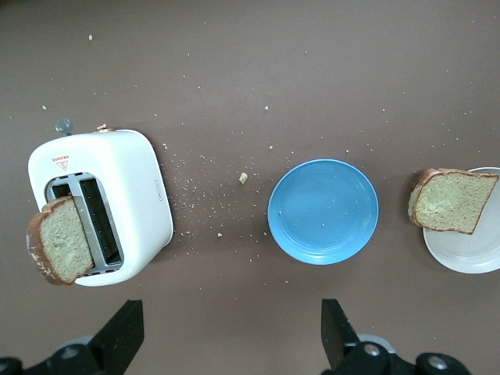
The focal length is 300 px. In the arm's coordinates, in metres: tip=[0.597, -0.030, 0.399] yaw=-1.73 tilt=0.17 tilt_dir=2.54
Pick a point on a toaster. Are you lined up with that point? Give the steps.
Toaster: at (106, 167)
Going straight down, the gripper lands at: (262, 172)
Error right in the image ≈ -0.205 m
Error up in the image ≈ 0.038 m
Image right, in the arm's axes = (cos(yaw), sin(yaw)) = (cos(-1.73), sin(-1.73)) = (-0.159, -0.987)
Image up, in the arm's axes = (-sin(yaw), cos(yaw)) = (0.987, -0.159)
Move = error right × image right + error up × image up = -0.205 × (-0.159, -0.987) + 0.038 × (0.987, -0.159) = (0.070, 0.196) m
Target = tip + move = (0.597, -0.030) + (0.070, 0.196) = (0.667, 0.166) m
Distance to move = √(0.070² + 0.196²) = 0.208 m
Lined up (within 0.02 m)? 0.208 ≥ 0.02, so no
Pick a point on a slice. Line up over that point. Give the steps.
Slice: at (56, 240)
Going straight down, the gripper lands at: (262, 172)
Error right in the image ≈ -0.254 m
Error up in the image ≈ -0.046 m
Image right, in the arm's axes = (cos(yaw), sin(yaw)) = (cos(-1.73), sin(-1.73)) = (-0.159, -0.987)
Image up, in the arm's axes = (-sin(yaw), cos(yaw)) = (0.987, -0.159)
Move = error right × image right + error up × image up = -0.254 × (-0.159, -0.987) + (-0.046) × (0.987, -0.159) = (-0.005, 0.258) m
Target = tip + move = (0.597, -0.030) + (-0.005, 0.258) = (0.592, 0.228) m
Distance to move = √((-0.005)² + 0.258²) = 0.258 m
Lined up to begin with (within 0.02 m)? 0.258 ≥ 0.02, so no
